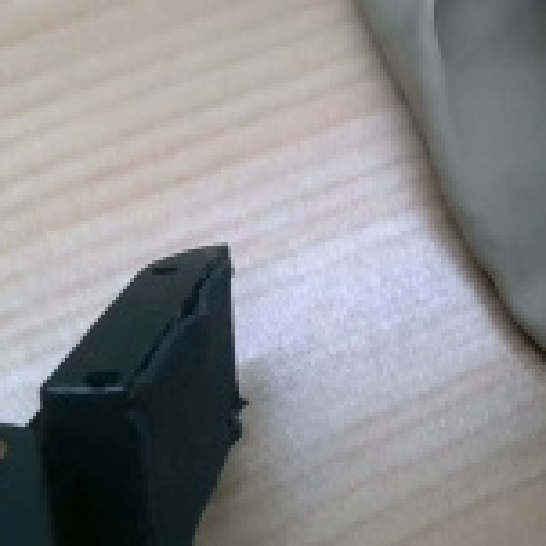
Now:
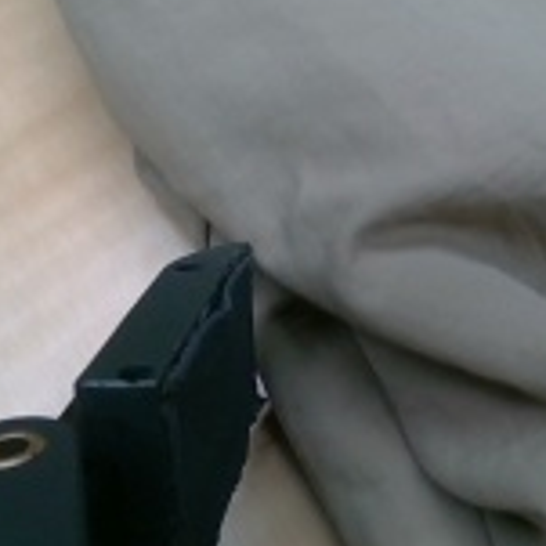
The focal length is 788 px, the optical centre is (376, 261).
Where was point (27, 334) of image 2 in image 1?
[284, 73]
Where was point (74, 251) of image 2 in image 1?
[327, 22]
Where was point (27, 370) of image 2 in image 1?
[283, 98]
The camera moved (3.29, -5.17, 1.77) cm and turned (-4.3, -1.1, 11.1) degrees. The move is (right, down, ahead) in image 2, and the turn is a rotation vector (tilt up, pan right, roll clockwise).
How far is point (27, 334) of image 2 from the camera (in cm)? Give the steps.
In image 1: (284, 73)
Lens distortion: small
Without the rotation = (284, 73) rotated by (4.3, 1.1, -11.1) degrees = (257, 31)
Parallax in y = 31 - 334 = -303 px
Pixels from centre = 31 - 261 = -230 px
Depth = (focal length * move down - pixels from centre * move ahead) / parallax = (788 * (-5.17) - (-230) * 1.77) / (-303) = (-4073.96 - (-407.1)) / (-303) = -3666.86 / (-303) = 12.1 cm
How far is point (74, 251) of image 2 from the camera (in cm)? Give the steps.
In image 1: (327, 22)
Lens distortion: small
Without the rotation = (327, 22) rotated by (4.3, 1.1, -11.1) degrees = (289, -30)
Parallax in y = -30 - 251 = -281 px
Pixels from centre = -30 - 261 = -291 px
Depth = (focal length * move down - pixels from centre * move ahead) / parallax = (788 * (-5.17) - (-291) * 1.77) / (-281) = (-4073.96 - (-515.07)) / (-281) = -3558.89 / (-281) = 12.7 cm
